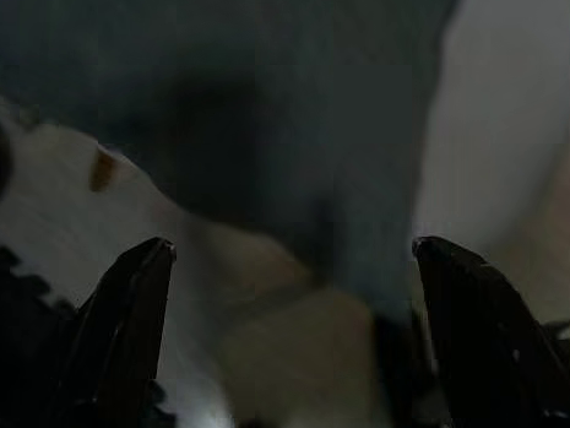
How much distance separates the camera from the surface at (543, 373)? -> 73 mm, roughly.
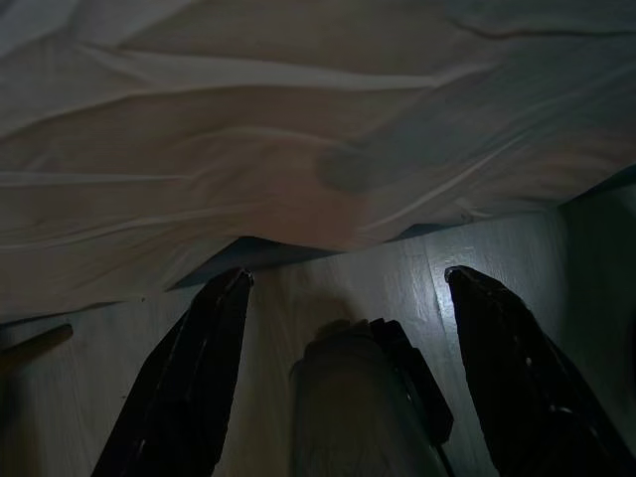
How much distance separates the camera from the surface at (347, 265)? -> 530 mm, roughly.
